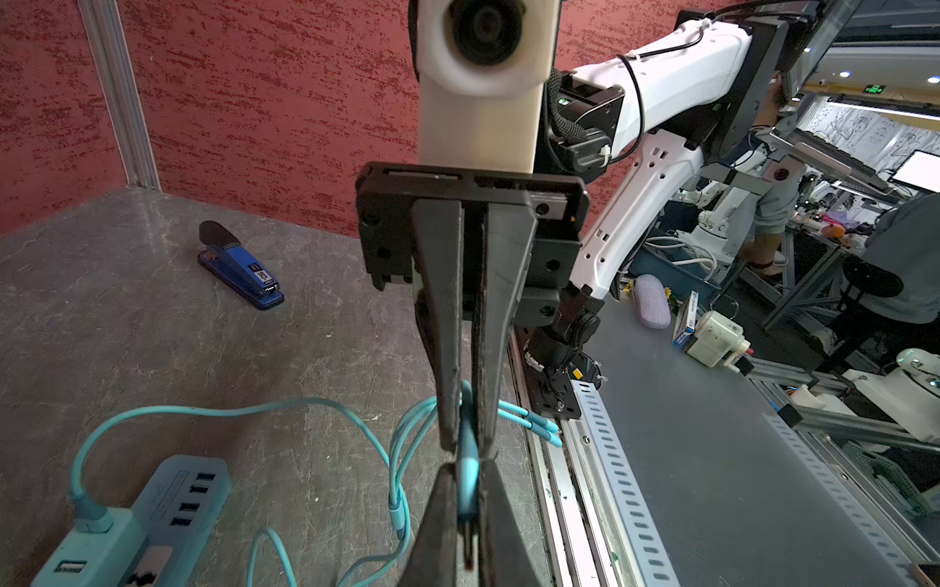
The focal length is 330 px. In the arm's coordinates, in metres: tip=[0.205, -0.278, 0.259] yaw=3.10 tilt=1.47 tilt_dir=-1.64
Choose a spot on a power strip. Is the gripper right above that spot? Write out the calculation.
Power strip: pixel (177, 493)
Going straight down, the gripper lands: below the image
Error right in the image ≈ -0.178 m
Error up in the image ≈ 0.083 m
Image right, in the arm's axes = (cos(yaw), sin(yaw)) = (cos(3.10), sin(3.10)) = (-0.999, 0.042)
Image up, in the arm's axes = (-sin(yaw), cos(yaw)) = (-0.042, -0.999)
Move = error right × image right + error up × image up = -0.178 × (-0.999, 0.042) + 0.083 × (-0.042, -0.999) = (0.174, -0.090) m
Goal = tip + move = (0.205, -0.278) + (0.174, -0.090) = (0.379, -0.368) m
Distance to move = √(0.174² + (-0.090)²) = 0.196 m
Lined up (within 0.02 m)? 0.196 ≥ 0.02, so no
